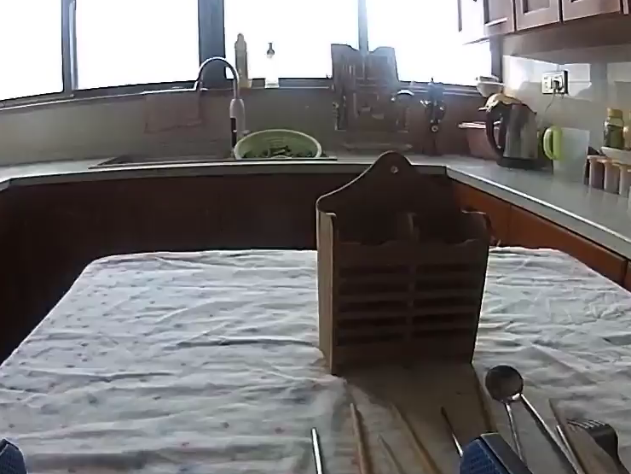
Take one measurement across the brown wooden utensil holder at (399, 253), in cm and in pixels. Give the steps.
Real size ~ 18.9 cm
Opposite edges: (402, 155), (405, 361)
Size in pixels = sqrt((405 - 402)**2 + (361 - 155)**2) = 206 px
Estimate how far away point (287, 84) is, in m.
2.047
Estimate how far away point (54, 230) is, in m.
1.659
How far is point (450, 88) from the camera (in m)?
2.037
